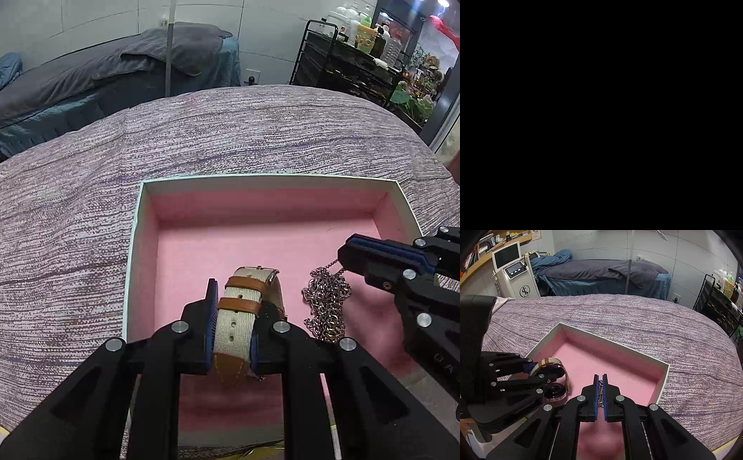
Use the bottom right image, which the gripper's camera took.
Estimate the distance between the camera and the grey blanket located at (601, 271). Use inches. Use a full sentence.
Answer:
The grey blanket located at (601, 271) appears at a camera distance of 23.9 inches.
I'd like to know the distance between the grey blanket located at (601, 271) and pixel (549, 269). Use inches. Use a full sentence.
Answer:
The Euclidean distance from the grey blanket located at (601, 271) to pixel (549, 269) measures 39.3 inches.
Give me the range from the camera to pixel (555, 328). Use inches. Tell me briefly.
Answer:
Pixel (555, 328) sits 7.4 inches from the camera.
Is pixel (613, 422) farther from the camera than pixel (577, 355), or is it the other way around? Use a full sentence.
Answer:
Comparing how far pixel (613, 422) and pixel (577, 355) are from the camera, the farther is pixel (577, 355).
For the log: distance between pixel (577, 316) and pixel (555, 328), in inches? Use a full sentence.
Answer:
A straight line from pixel (577, 316) to pixel (555, 328) would be 3.9 inches long.
How far is pixel (552, 394) from pixel (577, 355), in inches? Tell me briefly.
Answer:
The distance of pixel (552, 394) from pixel (577, 355) is about 3.6 inches.
Estimate depth: pixel (577, 316). Use inches. Use a full sentence.
Answer:
As far as I can tell, pixel (577, 316) is 10.7 inches from the camera.
